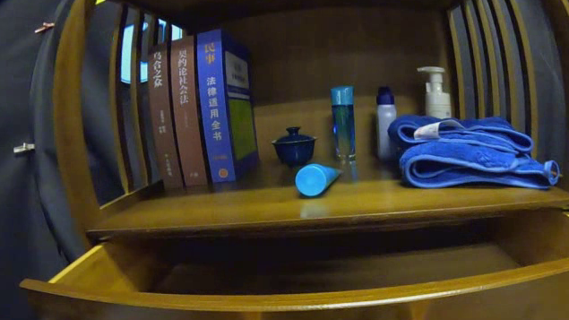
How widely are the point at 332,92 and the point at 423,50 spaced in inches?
9.52

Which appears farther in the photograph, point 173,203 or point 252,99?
point 252,99

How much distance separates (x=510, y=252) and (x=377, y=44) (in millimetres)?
481

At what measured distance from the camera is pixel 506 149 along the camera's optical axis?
0.790ft

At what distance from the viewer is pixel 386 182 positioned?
1.025 feet

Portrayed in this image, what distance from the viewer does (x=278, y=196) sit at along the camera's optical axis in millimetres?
304

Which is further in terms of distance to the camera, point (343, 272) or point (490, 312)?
point (343, 272)

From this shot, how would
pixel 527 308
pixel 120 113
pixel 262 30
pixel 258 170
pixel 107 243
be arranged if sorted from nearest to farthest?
pixel 527 308 → pixel 107 243 → pixel 120 113 → pixel 258 170 → pixel 262 30

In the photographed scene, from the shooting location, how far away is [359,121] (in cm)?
54.9

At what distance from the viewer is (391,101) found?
445mm

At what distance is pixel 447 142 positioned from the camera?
10.42 inches

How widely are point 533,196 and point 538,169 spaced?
45 millimetres

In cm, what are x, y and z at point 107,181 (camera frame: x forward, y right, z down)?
(95.5, -66.3, 4.7)

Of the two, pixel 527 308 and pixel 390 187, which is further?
pixel 390 187

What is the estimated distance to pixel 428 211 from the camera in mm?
208

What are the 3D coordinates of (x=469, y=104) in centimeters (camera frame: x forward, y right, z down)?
(46.7, 33.2, -14.0)

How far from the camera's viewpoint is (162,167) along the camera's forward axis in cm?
42.6

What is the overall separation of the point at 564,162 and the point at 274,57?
1.704ft

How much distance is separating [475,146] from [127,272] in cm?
40.8

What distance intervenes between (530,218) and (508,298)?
0.221m

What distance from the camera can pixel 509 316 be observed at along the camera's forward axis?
9.8 centimetres

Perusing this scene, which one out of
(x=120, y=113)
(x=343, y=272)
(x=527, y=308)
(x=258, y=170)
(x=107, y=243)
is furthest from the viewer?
(x=258, y=170)

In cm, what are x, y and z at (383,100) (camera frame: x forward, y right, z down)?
(44.7, 15.2, -11.5)
